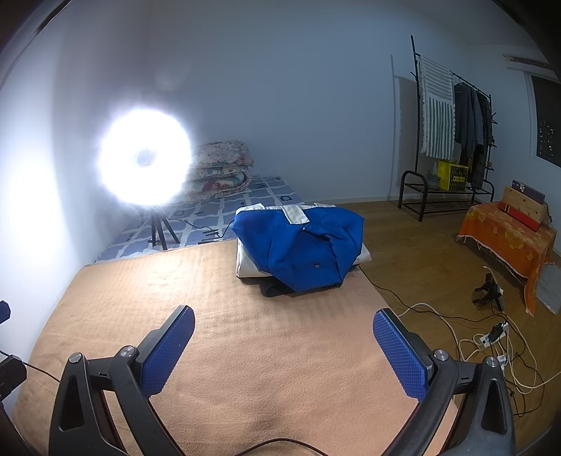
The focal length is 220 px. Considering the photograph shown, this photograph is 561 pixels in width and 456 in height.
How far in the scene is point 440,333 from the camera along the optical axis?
626 mm

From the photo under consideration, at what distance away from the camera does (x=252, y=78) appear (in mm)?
1346

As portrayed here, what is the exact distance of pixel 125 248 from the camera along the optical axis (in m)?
0.75

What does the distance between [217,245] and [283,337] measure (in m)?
0.43

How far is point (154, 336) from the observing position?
71mm

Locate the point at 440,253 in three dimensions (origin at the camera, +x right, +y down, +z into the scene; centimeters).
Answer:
(101.8, 7.4, 110.5)

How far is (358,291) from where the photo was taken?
19.12 inches

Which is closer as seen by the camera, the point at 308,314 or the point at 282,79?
the point at 308,314

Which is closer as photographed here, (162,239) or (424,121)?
(162,239)

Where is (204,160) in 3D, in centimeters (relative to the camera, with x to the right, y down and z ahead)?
(-42.7, -45.3, 108.8)

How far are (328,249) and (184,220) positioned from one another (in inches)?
29.20

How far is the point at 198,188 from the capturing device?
46.05 inches

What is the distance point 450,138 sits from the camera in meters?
1.53

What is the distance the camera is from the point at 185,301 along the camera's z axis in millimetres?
481

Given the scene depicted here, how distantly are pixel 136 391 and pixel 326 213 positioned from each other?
0.58m

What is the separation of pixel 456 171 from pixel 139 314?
2.42m

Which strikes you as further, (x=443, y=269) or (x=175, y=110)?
(x=175, y=110)
